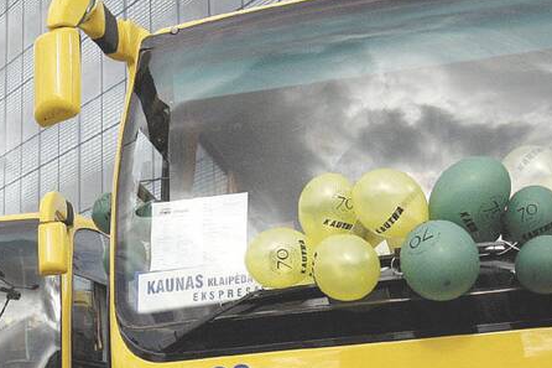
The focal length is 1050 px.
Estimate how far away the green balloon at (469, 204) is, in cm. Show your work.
Opposite edges: (478, 156), (478, 242)
Real size: about 31.5 cm
Size in the image = 242 - 156 = 86 px
Distance from the camera = focal length * real size / size in the image = 1050 * 31.5 / 86 = 384.6 cm
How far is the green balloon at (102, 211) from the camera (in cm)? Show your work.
Opposite edges: (104, 192), (102, 232)
Real size: about 25.7 cm
Size in the image = sqrt((104 - 102)^2 + (232 - 192)^2) = 40 px
Distance from the camera = focal length * real size / size in the image = 1050 * 25.7 / 40 = 674.6 cm
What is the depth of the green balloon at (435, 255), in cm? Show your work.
Opposite edges: (439, 219), (439, 301)
Real size: about 28.9 cm
Size in the image = 301 - 219 = 82 px
Distance from the camera = focal length * real size / size in the image = 1050 * 28.9 / 82 = 370.1 cm
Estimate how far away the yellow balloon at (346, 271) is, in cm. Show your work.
Opposite edges: (312, 267), (381, 267)
Real size: about 25.6 cm
Size in the image = 381 - 312 = 69 px
Distance from the camera = focal length * real size / size in the image = 1050 * 25.6 / 69 = 389.6 cm
